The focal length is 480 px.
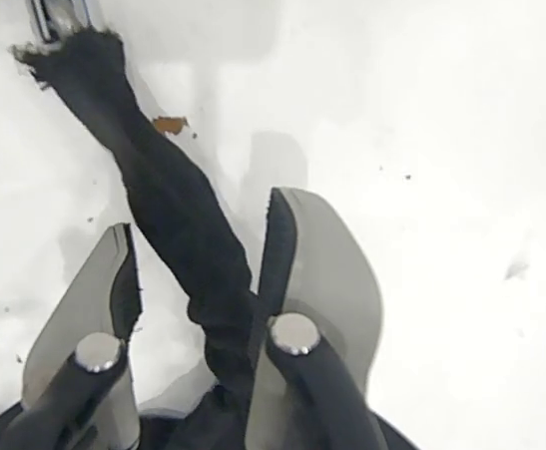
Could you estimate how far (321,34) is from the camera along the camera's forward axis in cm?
13.7

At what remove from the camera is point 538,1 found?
0.144m

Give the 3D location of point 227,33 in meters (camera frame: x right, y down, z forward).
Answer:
(-0.014, -0.053, 0.132)

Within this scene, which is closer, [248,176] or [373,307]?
[373,307]

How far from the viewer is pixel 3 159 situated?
0.134m

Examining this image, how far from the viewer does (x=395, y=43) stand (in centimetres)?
14.2

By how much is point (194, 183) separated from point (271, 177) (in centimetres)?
3.0

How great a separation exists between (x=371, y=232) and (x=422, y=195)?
2.1cm

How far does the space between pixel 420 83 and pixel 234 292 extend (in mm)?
84

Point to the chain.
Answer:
(187, 221)

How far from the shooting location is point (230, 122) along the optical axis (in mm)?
143

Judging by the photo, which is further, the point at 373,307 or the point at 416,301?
the point at 416,301

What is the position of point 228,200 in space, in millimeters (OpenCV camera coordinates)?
(-17, -7, 153)

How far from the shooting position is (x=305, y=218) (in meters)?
0.098

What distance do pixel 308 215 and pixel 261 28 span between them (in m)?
0.063

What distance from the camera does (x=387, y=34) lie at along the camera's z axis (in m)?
0.140

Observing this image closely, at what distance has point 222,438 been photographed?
6.67 inches

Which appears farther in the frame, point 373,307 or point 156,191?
point 156,191
